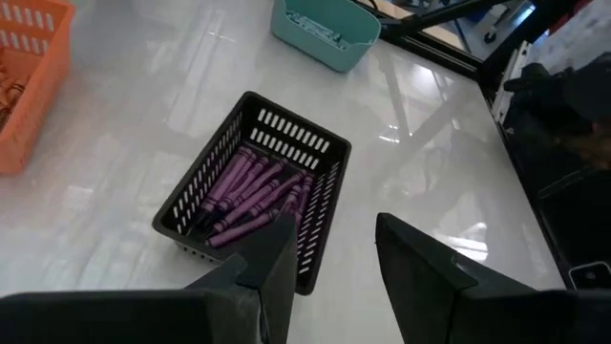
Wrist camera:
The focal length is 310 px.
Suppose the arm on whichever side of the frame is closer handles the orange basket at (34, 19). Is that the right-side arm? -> No
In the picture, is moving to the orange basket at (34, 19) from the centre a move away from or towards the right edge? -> Away from
